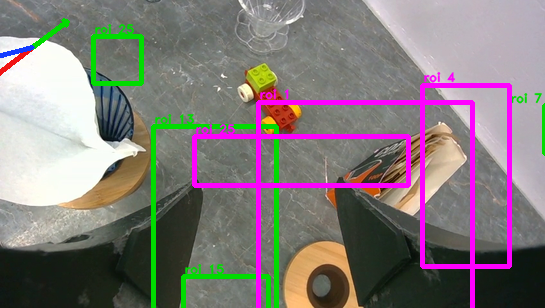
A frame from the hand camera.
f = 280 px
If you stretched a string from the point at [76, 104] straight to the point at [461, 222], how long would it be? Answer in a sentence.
I get 558 mm.
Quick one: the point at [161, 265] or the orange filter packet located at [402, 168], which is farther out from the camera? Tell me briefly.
The orange filter packet located at [402, 168], I'd say.
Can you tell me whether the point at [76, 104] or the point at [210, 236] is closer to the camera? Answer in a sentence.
The point at [76, 104] sits closer.
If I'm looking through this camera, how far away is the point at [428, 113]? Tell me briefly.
Maybe 524 mm.
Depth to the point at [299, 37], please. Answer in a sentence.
Its depth is about 504 mm.
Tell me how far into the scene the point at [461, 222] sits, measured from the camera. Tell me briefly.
472 mm or so.
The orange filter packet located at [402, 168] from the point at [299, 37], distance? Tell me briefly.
Close to 304 mm.
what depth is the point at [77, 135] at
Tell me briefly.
Roughly 164 mm from the viewpoint.
